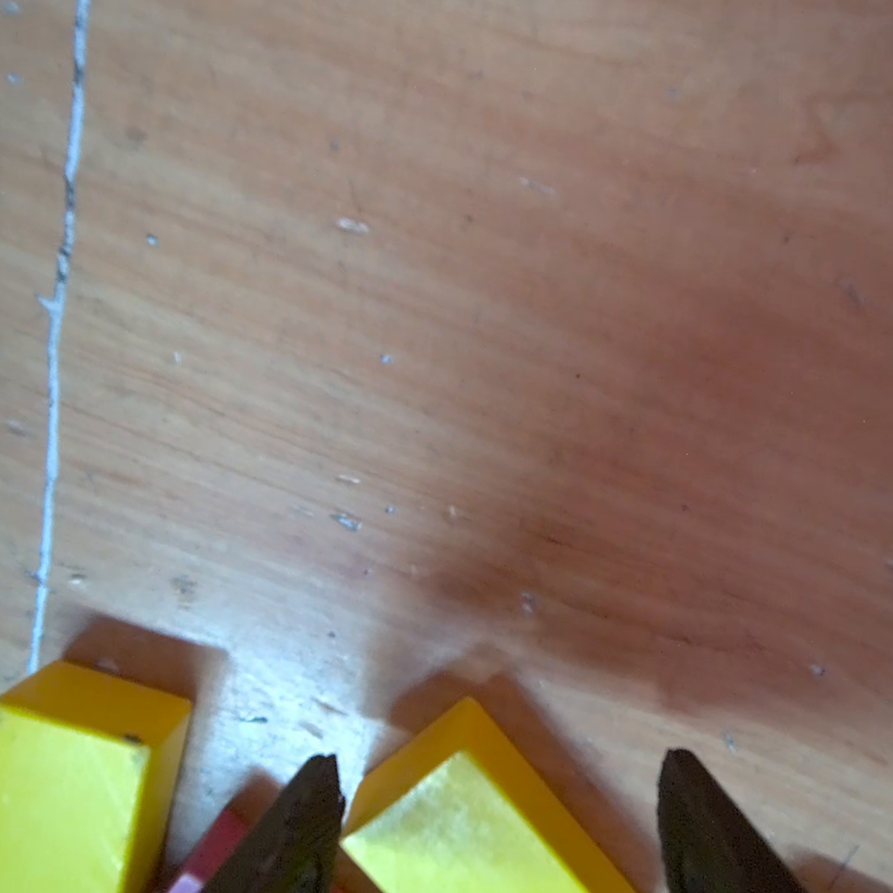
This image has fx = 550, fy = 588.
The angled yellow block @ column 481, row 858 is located 1.7 cm from the end effector's fingertips.
